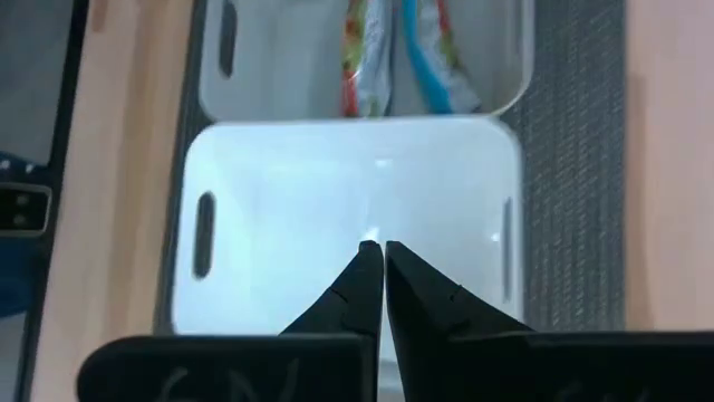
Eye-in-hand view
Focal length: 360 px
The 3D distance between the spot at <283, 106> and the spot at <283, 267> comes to 5.2 inches.
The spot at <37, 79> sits 14.8 inches from the camera.
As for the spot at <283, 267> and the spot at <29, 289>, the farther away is the spot at <29, 289>.
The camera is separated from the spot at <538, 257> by 9.8 inches.
